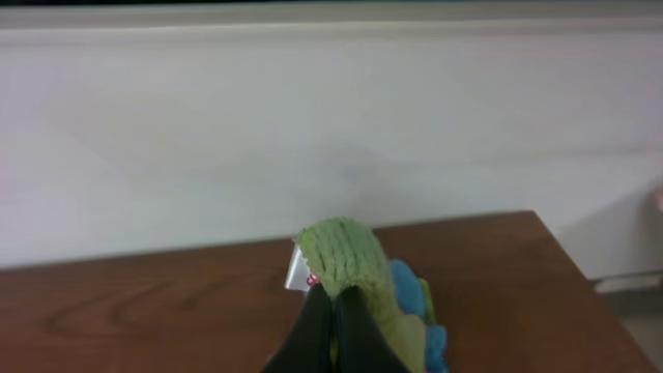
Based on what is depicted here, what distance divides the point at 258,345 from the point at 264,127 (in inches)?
12.66

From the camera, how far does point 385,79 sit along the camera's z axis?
0.476m

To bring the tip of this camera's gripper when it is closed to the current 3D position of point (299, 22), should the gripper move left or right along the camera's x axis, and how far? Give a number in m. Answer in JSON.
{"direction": "left", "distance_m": 0.035}

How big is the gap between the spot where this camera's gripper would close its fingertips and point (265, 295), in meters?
0.487

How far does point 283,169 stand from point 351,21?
247mm

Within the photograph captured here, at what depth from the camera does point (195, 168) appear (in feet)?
1.731

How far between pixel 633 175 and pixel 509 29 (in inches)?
19.72

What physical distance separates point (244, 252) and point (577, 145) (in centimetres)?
64.3

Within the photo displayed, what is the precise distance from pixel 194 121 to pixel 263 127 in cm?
9.7

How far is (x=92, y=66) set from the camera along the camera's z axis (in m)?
0.409

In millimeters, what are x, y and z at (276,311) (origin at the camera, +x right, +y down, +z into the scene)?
(-83, 199, 530)

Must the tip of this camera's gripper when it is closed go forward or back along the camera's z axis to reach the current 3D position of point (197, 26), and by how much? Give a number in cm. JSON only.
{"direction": "forward", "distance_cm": 30.2}

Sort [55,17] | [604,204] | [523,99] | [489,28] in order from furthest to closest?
[604,204], [523,99], [489,28], [55,17]

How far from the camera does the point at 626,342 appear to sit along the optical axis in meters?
0.510

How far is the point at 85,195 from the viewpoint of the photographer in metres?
0.531

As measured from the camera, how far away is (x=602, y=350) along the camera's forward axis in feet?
1.646

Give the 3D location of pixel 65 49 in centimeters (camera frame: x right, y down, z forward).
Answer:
(-31.0, -16.1, 39.3)

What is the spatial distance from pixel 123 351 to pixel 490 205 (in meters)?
0.696

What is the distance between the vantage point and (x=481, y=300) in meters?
0.553

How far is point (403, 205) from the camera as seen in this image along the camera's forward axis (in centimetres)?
65.2

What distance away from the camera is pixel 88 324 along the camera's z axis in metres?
0.507

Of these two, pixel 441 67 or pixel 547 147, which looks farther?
pixel 547 147

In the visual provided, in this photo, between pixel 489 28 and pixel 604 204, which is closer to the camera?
pixel 489 28

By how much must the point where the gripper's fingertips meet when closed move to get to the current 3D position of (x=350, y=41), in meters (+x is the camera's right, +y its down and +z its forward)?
(0.029, -0.220, 0.340)

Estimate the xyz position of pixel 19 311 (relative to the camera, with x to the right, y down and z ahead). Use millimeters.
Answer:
(-482, 197, 520)

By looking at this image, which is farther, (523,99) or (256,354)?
(523,99)

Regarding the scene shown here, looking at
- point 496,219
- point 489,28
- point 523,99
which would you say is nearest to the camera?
point 489,28
